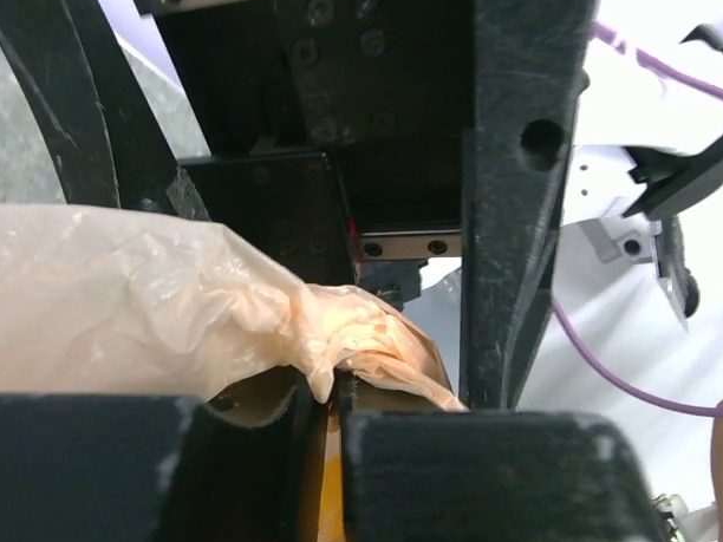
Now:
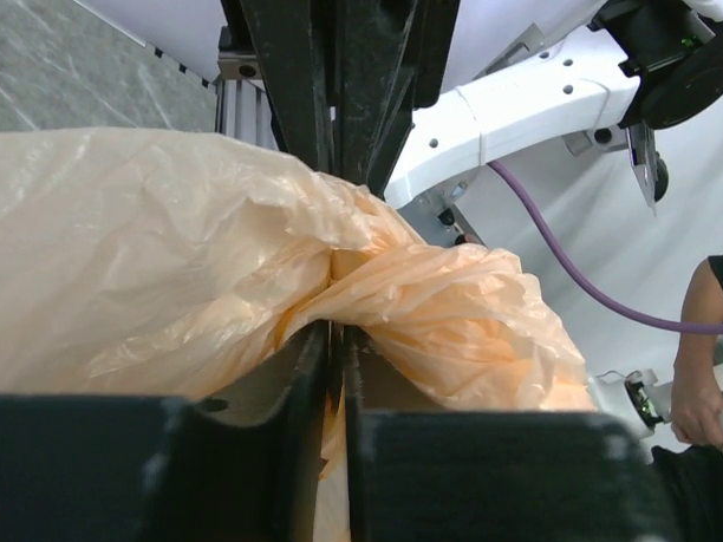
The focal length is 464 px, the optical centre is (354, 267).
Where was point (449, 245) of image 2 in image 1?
hidden
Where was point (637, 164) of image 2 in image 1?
[662, 276]
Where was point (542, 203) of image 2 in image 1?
[571, 307]
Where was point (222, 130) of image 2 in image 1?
hidden
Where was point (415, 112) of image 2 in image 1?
hidden
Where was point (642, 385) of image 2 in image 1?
[671, 515]
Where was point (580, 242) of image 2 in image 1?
[612, 346]
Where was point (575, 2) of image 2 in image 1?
hidden
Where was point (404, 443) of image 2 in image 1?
on the gripper
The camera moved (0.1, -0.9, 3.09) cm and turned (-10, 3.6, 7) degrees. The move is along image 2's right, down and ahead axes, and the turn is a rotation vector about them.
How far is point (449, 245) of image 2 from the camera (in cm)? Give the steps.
Same point in image 1: hidden, so can't triangulate
Depth by eye: about 82.0 cm
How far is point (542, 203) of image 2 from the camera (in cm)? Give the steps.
Same point in image 1: (571, 307)
Lens distortion: small
Without the rotation = (571, 307) rotated by (10, -3.6, -7) degrees = (536, 202)
Shift in x = 536 - 542 = -6 px, too small to triangulate
Depth by eye: about 101.7 cm
